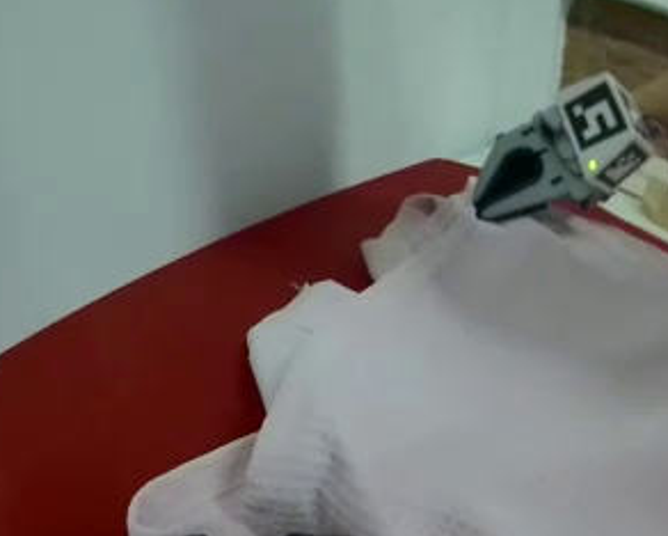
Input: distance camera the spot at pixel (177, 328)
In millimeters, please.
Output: 192 mm
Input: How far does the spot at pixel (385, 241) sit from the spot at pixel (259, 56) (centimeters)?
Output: 20.0 cm
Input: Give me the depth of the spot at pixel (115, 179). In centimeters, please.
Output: 21.6 cm
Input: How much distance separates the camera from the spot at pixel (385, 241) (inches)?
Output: 12.2 in
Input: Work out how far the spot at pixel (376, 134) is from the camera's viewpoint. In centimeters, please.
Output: 53.0 cm
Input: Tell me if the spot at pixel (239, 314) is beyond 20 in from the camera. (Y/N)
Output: N
